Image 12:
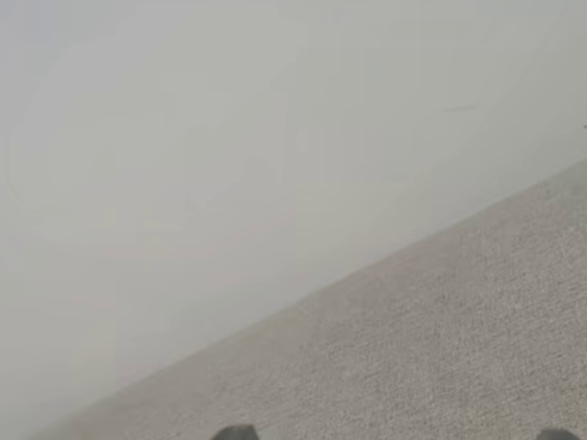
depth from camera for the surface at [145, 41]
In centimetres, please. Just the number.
58.9
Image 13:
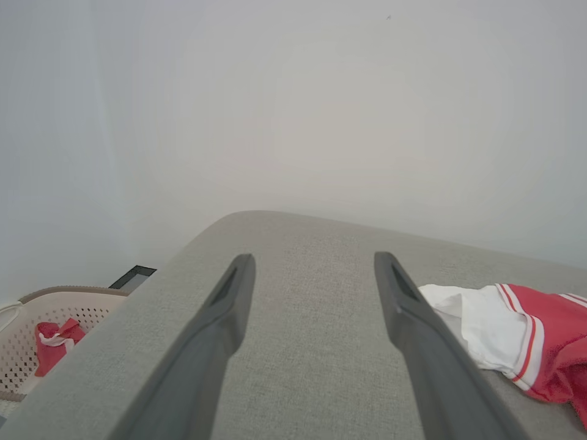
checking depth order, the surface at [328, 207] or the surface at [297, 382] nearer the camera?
surface at [297, 382]
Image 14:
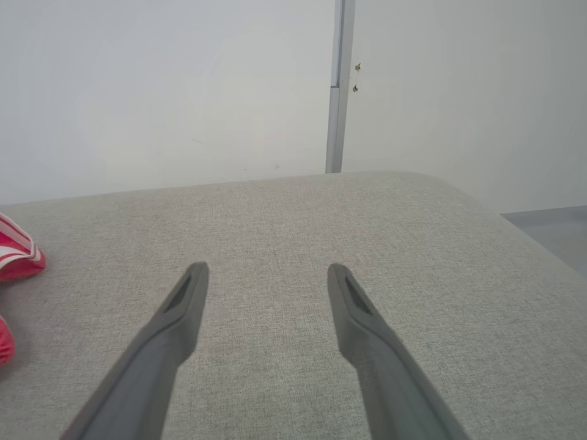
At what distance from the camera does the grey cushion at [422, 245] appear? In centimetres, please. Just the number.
30.2
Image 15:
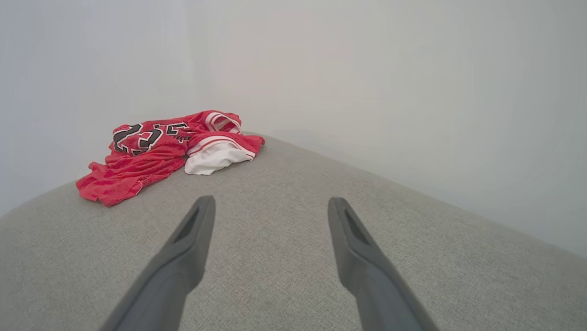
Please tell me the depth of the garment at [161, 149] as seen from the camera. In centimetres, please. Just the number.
44.2
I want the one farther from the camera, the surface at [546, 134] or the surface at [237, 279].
surface at [546, 134]
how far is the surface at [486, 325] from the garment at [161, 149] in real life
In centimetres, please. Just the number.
44.1
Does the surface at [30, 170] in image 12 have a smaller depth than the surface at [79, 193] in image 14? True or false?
false
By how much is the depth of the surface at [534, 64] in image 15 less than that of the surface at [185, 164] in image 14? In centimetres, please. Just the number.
15.2
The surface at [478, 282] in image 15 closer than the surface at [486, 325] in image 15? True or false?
false
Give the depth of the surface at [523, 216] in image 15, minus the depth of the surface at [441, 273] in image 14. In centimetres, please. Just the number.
22.1
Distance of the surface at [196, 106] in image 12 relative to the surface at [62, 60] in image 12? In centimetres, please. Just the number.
10.8
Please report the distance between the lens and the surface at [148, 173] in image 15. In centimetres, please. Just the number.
42.7
